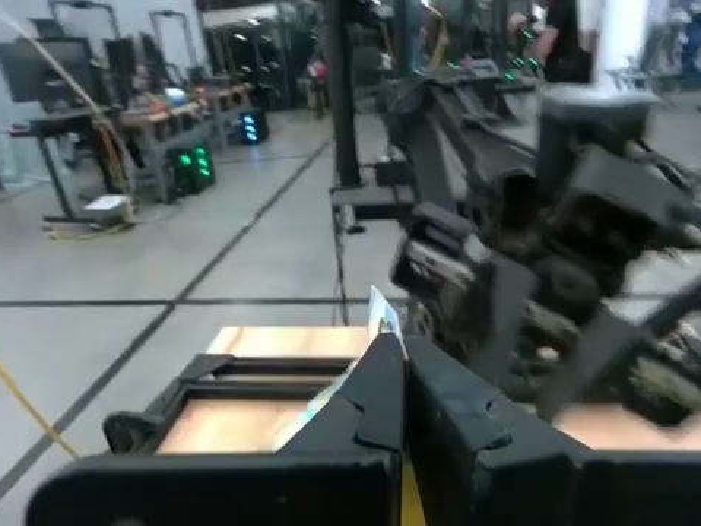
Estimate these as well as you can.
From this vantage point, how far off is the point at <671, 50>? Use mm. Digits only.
4918

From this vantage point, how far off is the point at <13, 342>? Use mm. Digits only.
2543

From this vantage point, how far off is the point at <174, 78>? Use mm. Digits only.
5341

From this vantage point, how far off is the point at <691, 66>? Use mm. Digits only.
5030

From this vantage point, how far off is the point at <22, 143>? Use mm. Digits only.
5303

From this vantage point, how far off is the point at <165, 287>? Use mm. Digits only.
2964

